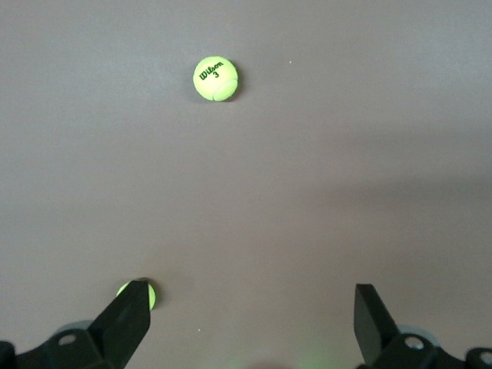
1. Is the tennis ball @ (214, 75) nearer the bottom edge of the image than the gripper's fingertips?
No.
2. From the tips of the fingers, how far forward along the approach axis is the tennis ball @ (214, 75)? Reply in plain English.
The approach-axis offset between the TCP and the tennis ball @ (214, 75) is 375 millimetres.
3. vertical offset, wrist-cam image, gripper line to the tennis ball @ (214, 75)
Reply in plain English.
In end-effector coordinates, the vertical delta from the gripper's pointing axis to the tennis ball @ (214, 75) is 174 millimetres up.
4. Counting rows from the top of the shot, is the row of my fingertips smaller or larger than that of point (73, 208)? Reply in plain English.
The row number is larger for the fingertips.
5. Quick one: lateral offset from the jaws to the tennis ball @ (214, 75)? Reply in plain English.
The side-to-side move that centers the gripper on the tennis ball @ (214, 75) is 80 millimetres to the left.
